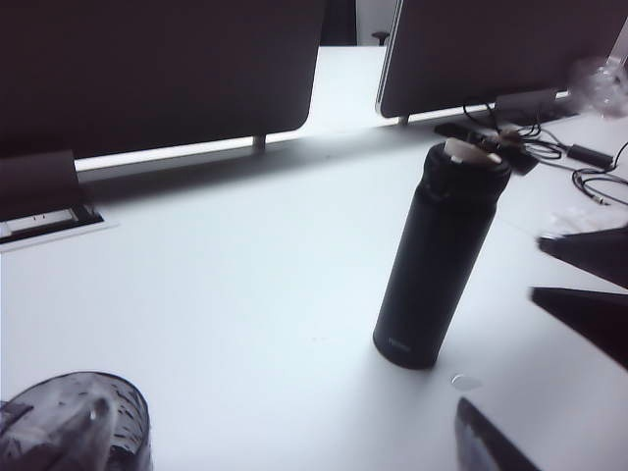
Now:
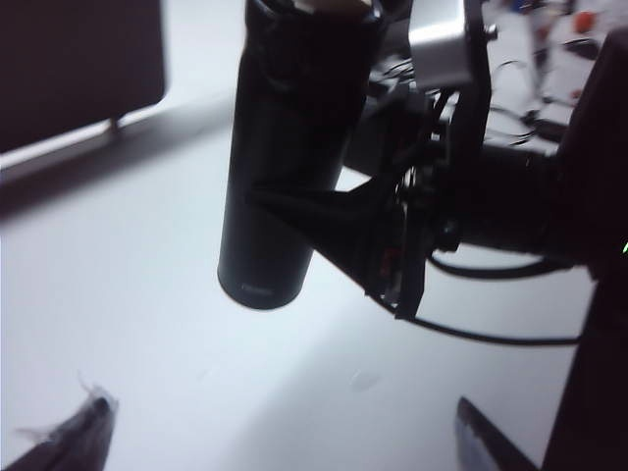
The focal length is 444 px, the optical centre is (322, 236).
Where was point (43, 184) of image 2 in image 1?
[198, 176]
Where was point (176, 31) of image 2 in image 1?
[314, 80]
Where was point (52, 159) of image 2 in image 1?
[206, 159]
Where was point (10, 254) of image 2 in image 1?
[167, 222]
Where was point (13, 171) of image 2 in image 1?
[175, 163]
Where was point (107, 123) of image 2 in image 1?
[252, 138]
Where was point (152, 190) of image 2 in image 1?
[283, 195]
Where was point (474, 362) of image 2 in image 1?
[582, 395]
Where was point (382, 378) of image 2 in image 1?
[483, 386]
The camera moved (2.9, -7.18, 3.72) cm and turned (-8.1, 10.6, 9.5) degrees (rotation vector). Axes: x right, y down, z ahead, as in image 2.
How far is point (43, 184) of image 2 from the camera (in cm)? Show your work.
Same point in image 1: (198, 176)
Lens distortion: small
With the camera's turn undone = (198, 176) rotated by (8.1, -10.6, -9.5) degrees = (84, 134)
Shift in y = 134 − 184 = -50 px
Pixels from centre = 134 − 236 = -102 px
Depth = (focal length × move down − pixels from centre × move ahead) ÷ shift = (444 × (-7.18) − (-102) × 3.72) ÷ (-50) = (-3187.92 − (-379.44)) ÷ (-50) = -2808.48 ÷ (-50) = 56.2 cm
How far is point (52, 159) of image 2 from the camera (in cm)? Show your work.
Same point in image 1: (206, 159)
Lens distortion: small
With the camera's turn undone = (206, 159) rotated by (8.1, -10.6, -9.5) degrees = (89, 114)
Shift in y = 114 − 159 = -45 px
Pixels from centre = 114 − 236 = -122 px
Depth = (focal length × move down − pixels from centre × move ahead) ÷ shift = (444 × (-7.18) − (-122) × 3.72) ÷ (-45) = (-3187.92 − (-453.84)) ÷ (-45) = -2734.08 ÷ (-45) = 60.8 cm
